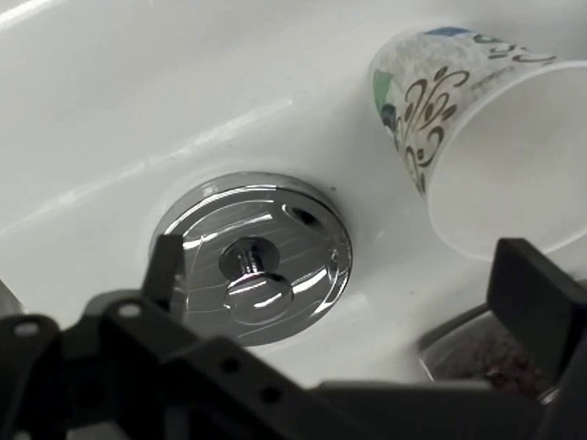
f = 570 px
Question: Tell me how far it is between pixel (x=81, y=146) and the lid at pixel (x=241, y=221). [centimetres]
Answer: ~10.3 cm.

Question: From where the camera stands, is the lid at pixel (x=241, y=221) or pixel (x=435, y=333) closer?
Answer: The lid at pixel (x=241, y=221).

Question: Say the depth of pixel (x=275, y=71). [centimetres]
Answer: ~30.2 cm.

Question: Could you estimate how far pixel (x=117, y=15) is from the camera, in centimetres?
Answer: ~26.7 cm.

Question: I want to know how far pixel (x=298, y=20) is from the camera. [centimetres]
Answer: ~28.9 cm.

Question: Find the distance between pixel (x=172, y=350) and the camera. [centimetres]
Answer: ~9.6 cm.

